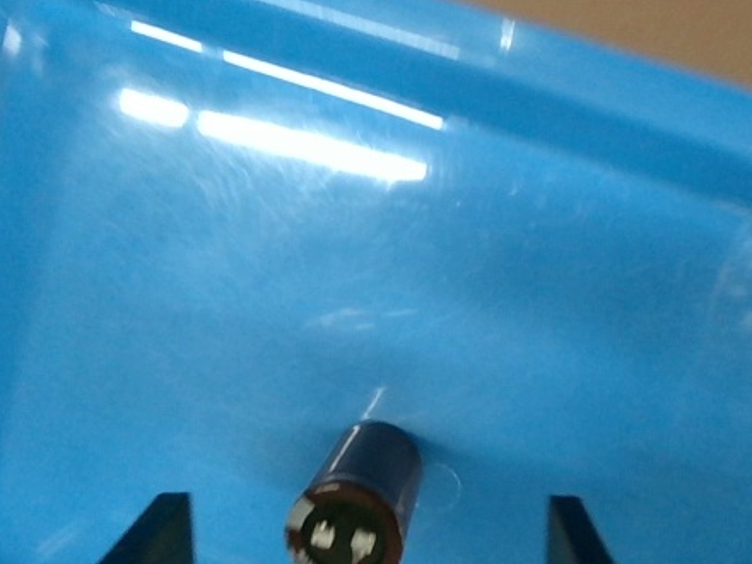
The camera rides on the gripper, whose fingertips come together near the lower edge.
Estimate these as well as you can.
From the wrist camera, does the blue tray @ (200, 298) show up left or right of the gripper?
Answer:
left
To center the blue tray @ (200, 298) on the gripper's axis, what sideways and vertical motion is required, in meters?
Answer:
left by 0.056 m, then up by 0.055 m
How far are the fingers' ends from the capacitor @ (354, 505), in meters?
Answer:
0.011 m
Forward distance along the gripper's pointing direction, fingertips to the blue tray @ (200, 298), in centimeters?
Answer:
5.0 cm
